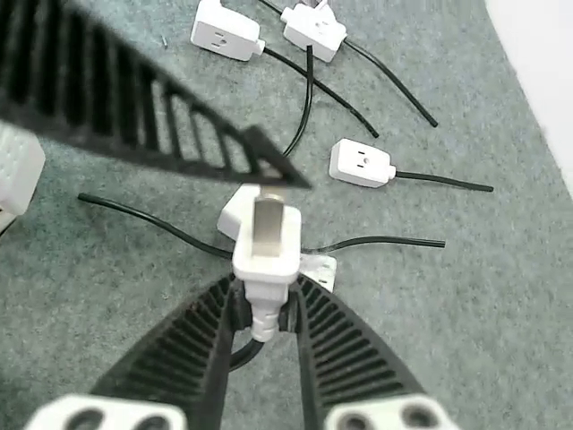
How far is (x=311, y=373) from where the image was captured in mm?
90

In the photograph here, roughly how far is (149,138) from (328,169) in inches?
11.29

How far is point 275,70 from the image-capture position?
0.351 m

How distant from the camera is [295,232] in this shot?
0.360ft

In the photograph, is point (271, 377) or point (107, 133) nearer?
point (107, 133)

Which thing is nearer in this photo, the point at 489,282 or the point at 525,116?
the point at 489,282

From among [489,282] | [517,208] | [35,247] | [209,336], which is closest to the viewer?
[209,336]

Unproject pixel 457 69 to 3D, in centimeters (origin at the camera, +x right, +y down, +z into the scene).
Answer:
(17.6, -15.8, 44.0)

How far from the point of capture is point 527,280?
0.399 metres

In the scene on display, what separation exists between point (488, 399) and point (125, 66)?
0.386 metres

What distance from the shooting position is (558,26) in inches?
16.79

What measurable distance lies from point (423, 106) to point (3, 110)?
1.321 feet

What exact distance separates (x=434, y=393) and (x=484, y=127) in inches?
10.82

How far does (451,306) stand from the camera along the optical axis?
357 millimetres

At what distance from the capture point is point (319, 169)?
34.2cm

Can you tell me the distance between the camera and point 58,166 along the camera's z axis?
0.268 metres

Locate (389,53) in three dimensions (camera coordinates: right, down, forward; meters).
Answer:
(0.095, -0.163, 0.408)

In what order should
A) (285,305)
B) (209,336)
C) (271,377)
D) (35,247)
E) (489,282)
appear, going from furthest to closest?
(489,282) → (271,377) → (35,247) → (285,305) → (209,336)

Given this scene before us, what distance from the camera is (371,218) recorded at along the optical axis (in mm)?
350

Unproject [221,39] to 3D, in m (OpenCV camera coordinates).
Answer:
(-0.058, -0.137, 0.317)

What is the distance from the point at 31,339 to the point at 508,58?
1.771 ft

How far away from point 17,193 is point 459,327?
0.341 m

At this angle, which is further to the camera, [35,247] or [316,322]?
[35,247]
